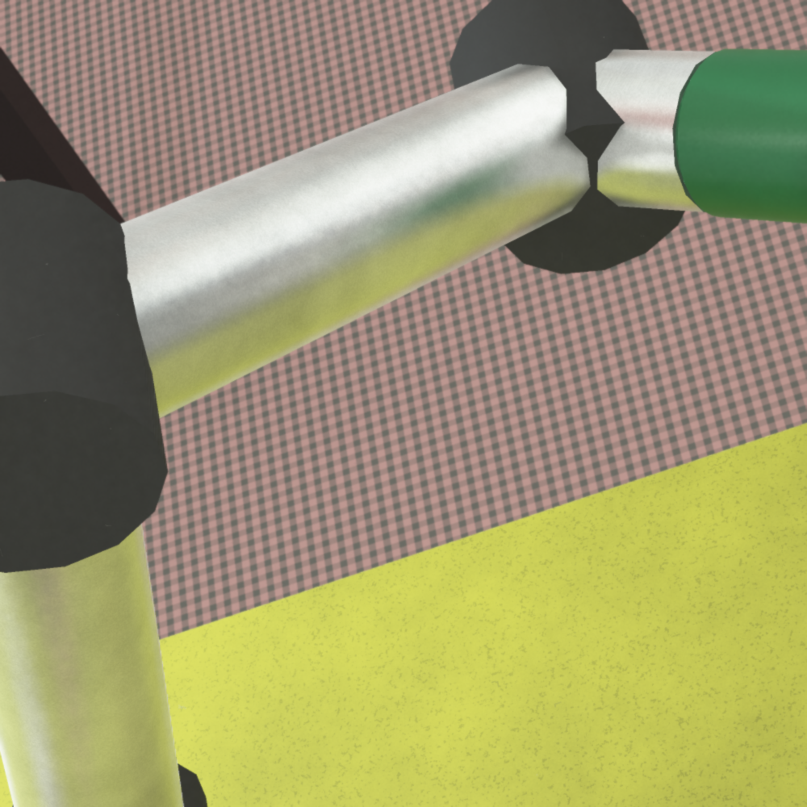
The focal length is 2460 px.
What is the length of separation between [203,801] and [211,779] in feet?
0.475

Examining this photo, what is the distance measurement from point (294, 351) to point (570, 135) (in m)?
1.409

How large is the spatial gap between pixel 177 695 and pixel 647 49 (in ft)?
1.263

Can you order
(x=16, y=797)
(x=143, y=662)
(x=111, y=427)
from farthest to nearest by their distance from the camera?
(x=16, y=797) > (x=143, y=662) > (x=111, y=427)

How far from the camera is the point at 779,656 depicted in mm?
1033

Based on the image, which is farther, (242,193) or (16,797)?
(16,797)

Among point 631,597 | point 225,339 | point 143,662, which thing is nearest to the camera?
point 225,339

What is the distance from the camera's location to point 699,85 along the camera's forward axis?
876mm

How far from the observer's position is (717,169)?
0.871 m

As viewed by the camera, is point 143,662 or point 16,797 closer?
point 143,662

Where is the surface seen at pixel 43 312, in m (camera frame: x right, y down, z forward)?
(-0.099, -0.025, 0.678)

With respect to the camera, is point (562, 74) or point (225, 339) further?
point (562, 74)

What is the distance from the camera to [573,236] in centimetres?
93.3

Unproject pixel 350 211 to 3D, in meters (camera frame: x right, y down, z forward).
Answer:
(-0.017, -0.062, 0.796)

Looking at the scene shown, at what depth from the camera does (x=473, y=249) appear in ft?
2.823

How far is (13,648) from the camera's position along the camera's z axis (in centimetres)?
76.7

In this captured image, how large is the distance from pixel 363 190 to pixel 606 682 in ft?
1.087

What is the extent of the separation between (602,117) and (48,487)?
298 millimetres

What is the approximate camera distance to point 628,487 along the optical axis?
43.81 inches

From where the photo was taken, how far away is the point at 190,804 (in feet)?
3.093

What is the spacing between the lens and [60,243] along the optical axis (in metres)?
0.702

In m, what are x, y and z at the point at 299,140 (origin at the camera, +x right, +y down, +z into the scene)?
(-0.104, -0.263, 2.457)
